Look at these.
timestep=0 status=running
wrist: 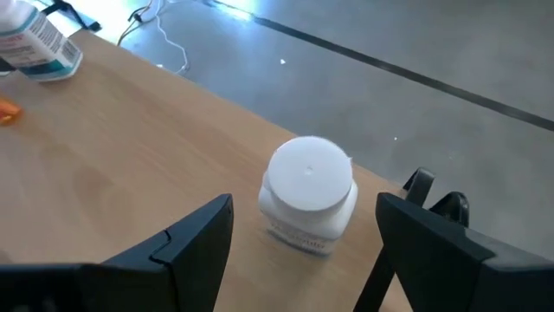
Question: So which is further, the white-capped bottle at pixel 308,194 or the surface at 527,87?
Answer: The surface at 527,87

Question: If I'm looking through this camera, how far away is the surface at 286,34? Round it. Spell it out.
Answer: One hundred eighty-seven centimetres

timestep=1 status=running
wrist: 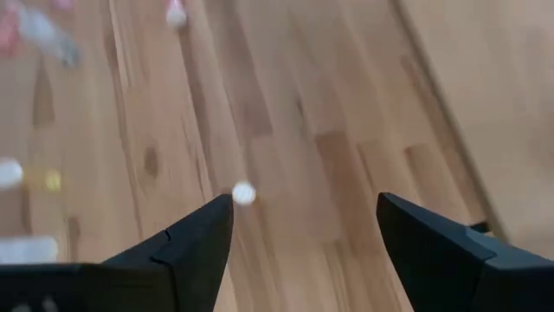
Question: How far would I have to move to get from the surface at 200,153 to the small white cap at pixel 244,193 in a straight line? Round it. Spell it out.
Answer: Seven centimetres

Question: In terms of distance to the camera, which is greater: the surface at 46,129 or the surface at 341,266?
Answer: The surface at 46,129

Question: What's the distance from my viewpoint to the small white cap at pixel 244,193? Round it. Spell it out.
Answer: Thirty-two centimetres

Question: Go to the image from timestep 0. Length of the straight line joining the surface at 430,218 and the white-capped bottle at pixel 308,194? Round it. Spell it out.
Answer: Five centimetres

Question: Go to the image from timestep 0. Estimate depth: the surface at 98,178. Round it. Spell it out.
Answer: Twenty-two centimetres

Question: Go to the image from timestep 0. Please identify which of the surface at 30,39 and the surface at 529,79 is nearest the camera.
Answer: The surface at 30,39

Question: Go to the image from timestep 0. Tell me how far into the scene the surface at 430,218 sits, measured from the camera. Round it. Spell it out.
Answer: Eight centimetres

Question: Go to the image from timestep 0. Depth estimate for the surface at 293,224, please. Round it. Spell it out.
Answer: Fourteen centimetres

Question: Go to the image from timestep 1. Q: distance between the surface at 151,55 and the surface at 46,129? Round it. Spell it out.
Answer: Sixteen centimetres

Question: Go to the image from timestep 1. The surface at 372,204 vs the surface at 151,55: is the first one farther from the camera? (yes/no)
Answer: No

